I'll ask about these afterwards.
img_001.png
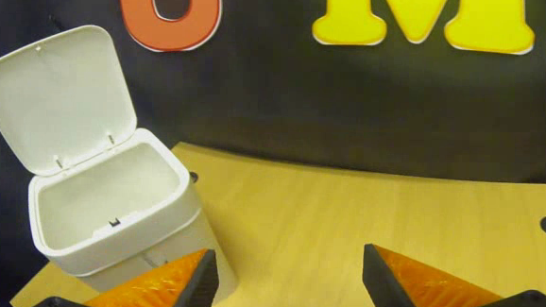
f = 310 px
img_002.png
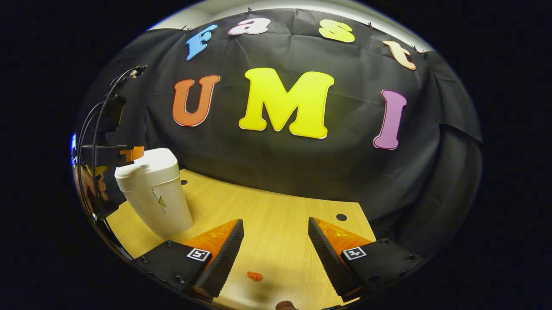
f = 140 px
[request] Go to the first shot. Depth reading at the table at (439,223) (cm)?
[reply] Depth: 52.5 centimeters.
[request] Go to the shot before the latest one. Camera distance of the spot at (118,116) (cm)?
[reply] About 39.6 centimeters.
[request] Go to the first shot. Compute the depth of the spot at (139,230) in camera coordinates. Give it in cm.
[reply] It's roughly 26.9 centimeters from the lens.
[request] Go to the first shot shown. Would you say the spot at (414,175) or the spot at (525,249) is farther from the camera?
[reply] The spot at (414,175) lies farther out.
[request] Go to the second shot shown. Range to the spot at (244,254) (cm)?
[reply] Looks like 33.1 centimeters.
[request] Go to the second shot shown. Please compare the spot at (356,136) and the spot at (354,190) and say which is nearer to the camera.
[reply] Should be the spot at (356,136).
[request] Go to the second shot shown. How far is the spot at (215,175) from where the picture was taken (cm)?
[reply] Depth: 72.4 centimeters.
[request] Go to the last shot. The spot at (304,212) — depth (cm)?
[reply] Looks like 56.8 centimeters.
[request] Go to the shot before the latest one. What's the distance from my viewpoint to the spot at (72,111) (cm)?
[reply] 35.0 centimeters or so.
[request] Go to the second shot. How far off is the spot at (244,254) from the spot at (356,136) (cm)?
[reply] About 63.0 centimeters, straight-line.
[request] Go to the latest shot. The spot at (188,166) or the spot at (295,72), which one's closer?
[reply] The nearer one is the spot at (295,72).
